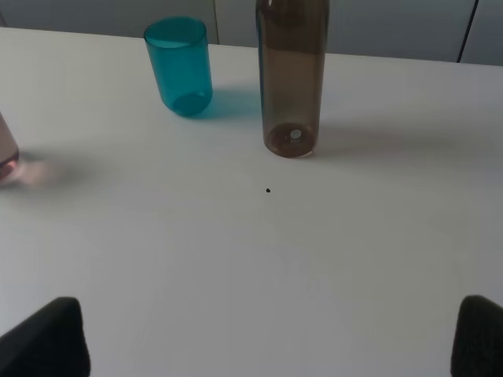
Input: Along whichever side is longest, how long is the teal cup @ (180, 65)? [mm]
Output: 114 mm end to end.
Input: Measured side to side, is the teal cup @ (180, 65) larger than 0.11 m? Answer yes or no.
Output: No.
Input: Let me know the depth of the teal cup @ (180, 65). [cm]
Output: The depth is 53.7 cm.
